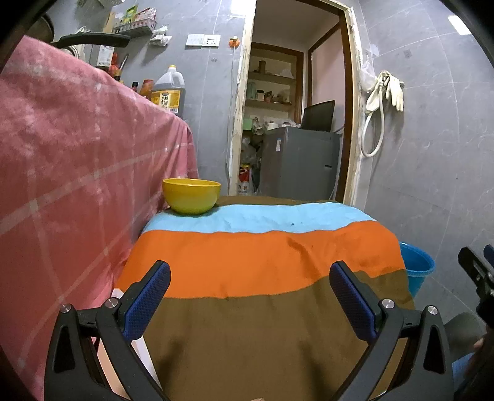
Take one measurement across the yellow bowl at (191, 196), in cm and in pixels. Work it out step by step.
Physical size ≈ 12.1 cm
Opposite edges: (163, 195), (218, 198)
Apparent size = √((218 − 163)² + (198 − 195)²) = 55 px
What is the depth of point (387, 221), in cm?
84.2
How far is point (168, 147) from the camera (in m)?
0.455
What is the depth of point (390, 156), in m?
0.808
